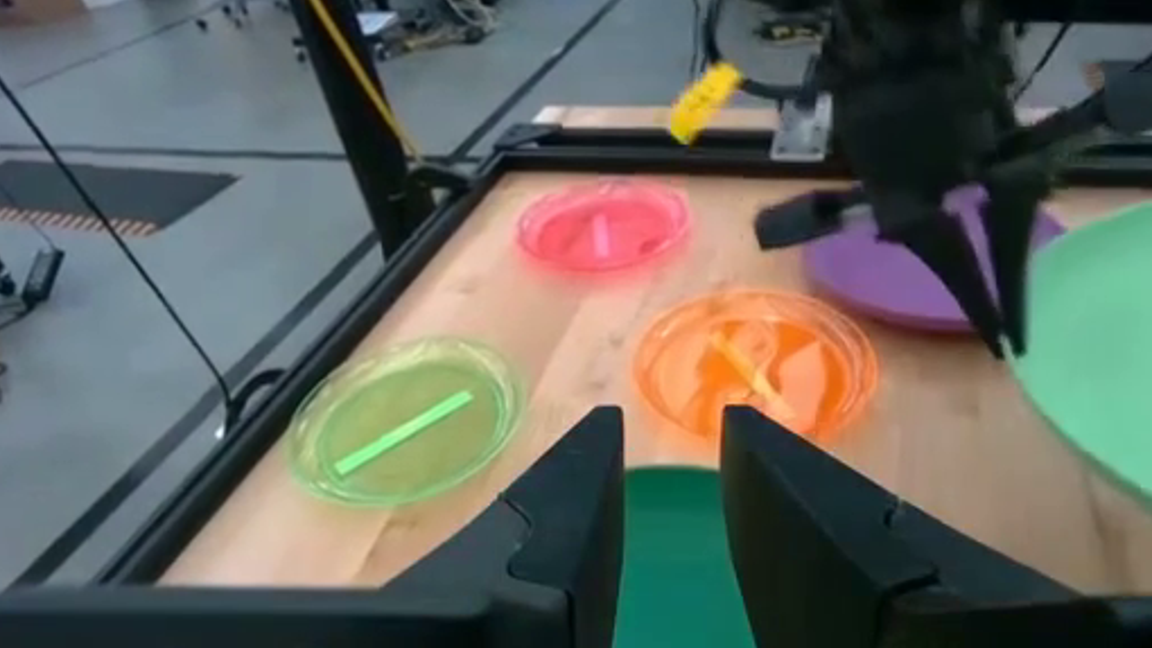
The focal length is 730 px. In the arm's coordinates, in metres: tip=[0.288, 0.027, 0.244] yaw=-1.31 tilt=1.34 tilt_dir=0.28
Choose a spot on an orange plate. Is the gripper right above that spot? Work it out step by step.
Orange plate: at (757, 348)
Spot straight below the gripper: below the picture
Gap right in the picture ≈ 0.074 m
Gap up in the picture ≈ 0.340 m
Picture right, in the arm's axes = (cos(yaw), sin(yaw)) = (cos(-1.31), sin(-1.31)) = (0.258, -0.966)
Picture up, in the arm's axes = (-sin(yaw), cos(yaw)) = (0.966, 0.258)
Move = gap right × picture right + gap up × picture up = 0.074 × (0.258, -0.966) + 0.340 × (0.966, 0.258) = (0.348, 0.016) m
Target = tip + move = (0.288, 0.027) + (0.348, 0.016) = (0.636, 0.043) m
Length of the move = √(0.348² + 0.016²) = 0.348 m
Lined up (within 0.02 m)? 0.348 ≥ 0.02, so no
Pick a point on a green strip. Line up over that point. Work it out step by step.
Green strip: at (459, 398)
Spot straight below the gripper: below the picture
Gap right in the picture ≈ -0.136 m
Gap up in the picture ≈ 0.316 m
Picture right, in the arm's axes = (cos(yaw), sin(yaw)) = (cos(-1.31), sin(-1.31)) = (0.258, -0.966)
Picture up, in the arm's axes = (-sin(yaw), cos(yaw)) = (0.966, 0.258)
Move = gap right × picture right + gap up × picture up = -0.136 × (0.258, -0.966) + 0.316 × (0.966, 0.258) = (0.270, 0.213) m
Target = tip + move = (0.288, 0.027) + (0.270, 0.213) = (0.558, 0.240) m
Length of the move = √(0.270² + 0.213²) = 0.344 m
Lined up before the move (within 0.02 m)? 0.344 ≥ 0.02, so no
